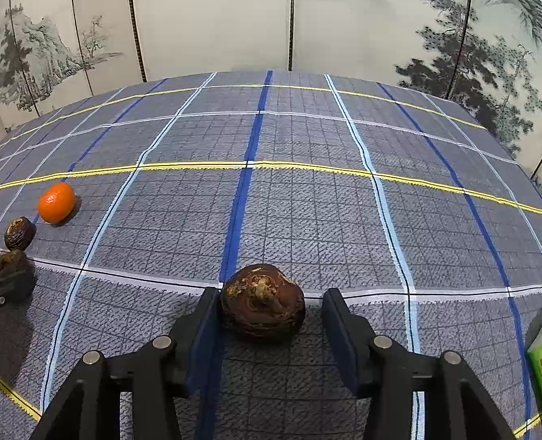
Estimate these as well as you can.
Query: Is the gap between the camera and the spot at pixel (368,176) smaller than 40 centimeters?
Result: Yep.
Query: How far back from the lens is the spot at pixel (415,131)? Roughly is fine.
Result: 26 centimeters.
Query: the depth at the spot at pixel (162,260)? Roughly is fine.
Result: 14 centimeters.
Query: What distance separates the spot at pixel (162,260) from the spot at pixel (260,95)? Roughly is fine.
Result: 26 centimeters.
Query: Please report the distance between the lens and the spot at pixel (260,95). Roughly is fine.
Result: 31 centimeters.
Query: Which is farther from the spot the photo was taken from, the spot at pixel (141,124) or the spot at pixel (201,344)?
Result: The spot at pixel (141,124).
